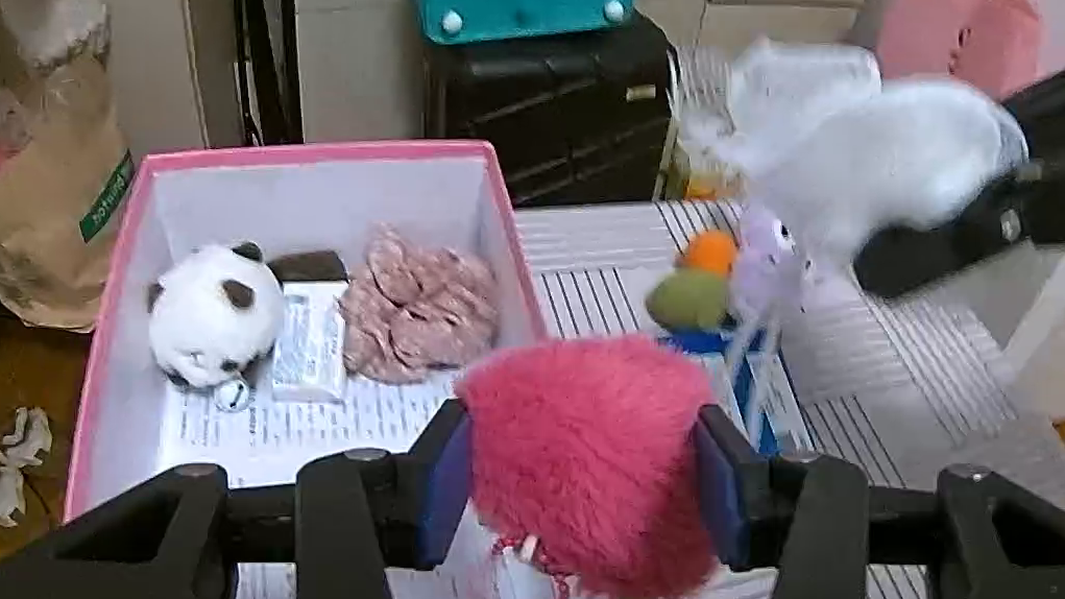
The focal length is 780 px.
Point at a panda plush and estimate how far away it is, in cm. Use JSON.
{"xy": [217, 313], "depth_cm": 35.6}
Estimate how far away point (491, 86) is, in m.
0.976
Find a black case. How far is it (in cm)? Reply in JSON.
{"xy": [556, 106], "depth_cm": 102.2}
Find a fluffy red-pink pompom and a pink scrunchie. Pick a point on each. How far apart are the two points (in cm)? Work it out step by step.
Fluffy red-pink pompom: pixel (585, 462), depth ≈ 14.0 cm
Pink scrunchie: pixel (421, 304), depth ≈ 42.3 cm
Gap in the image plane ≈ 8.6 cm
Depth gap = 42.3 - 14.0 = 28.3 cm
Distance = √(gap in the image plane² + depth gap²) = √(8.6² + 28.3²) = 29.6 cm
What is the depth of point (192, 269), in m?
0.369
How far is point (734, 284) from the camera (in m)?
0.481
